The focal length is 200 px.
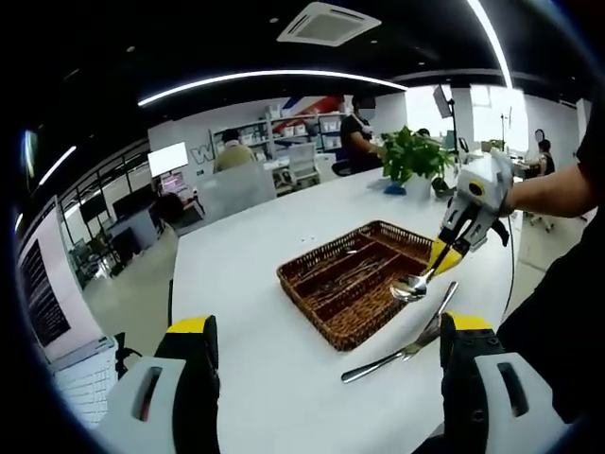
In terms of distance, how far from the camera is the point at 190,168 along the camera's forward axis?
13.880 ft

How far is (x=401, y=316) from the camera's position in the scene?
13.44 inches

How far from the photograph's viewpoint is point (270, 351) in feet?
1.025

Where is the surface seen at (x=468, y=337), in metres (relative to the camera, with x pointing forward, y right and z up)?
(0.067, 0.070, -0.050)

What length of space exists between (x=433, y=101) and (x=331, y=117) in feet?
9.793

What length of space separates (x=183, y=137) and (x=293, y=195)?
16.055ft

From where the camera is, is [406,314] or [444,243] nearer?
[444,243]

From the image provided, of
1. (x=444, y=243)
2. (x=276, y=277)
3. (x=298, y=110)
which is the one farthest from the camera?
(x=298, y=110)

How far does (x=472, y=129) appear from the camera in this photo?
340.6 centimetres

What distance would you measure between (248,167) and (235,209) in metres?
0.268

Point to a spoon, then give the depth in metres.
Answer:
[413,286], 0.228 metres

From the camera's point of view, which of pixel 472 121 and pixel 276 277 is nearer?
pixel 276 277

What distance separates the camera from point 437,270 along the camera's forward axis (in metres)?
0.245

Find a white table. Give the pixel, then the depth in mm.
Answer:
[255,274], 534 mm

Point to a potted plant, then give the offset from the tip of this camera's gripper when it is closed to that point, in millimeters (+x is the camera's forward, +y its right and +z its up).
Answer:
(416, 156), offset (592, 390, 365)

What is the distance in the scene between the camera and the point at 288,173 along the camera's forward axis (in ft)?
9.491

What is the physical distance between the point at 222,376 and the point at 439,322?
0.414 metres

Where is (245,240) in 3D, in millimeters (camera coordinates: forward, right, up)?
(737, -299, -30)

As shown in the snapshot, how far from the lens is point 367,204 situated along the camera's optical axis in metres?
0.871

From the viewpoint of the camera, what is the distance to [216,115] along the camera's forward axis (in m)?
4.070

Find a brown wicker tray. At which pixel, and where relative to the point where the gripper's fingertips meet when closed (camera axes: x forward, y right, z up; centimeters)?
(354,284), offset (26.4, 6.8, -5.2)
